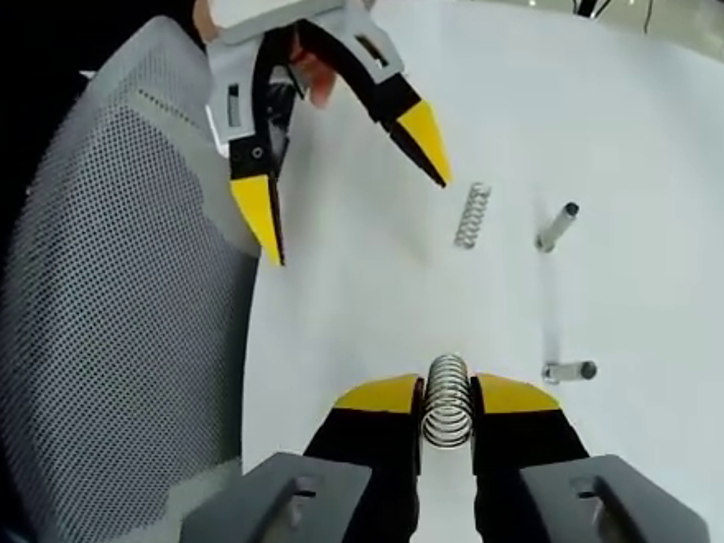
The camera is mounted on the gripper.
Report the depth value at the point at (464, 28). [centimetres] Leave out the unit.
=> 33.3
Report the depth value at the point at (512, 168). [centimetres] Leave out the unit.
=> 26.4
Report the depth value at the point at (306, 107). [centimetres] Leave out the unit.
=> 31.8
